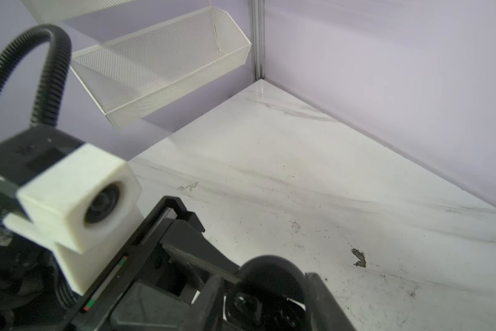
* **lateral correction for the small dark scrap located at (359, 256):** right
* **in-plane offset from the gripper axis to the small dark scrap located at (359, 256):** 17.5 cm right and 21.3 cm down
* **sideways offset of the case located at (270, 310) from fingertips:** 0.4 cm right
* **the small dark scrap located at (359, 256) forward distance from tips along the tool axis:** 20.7 cm
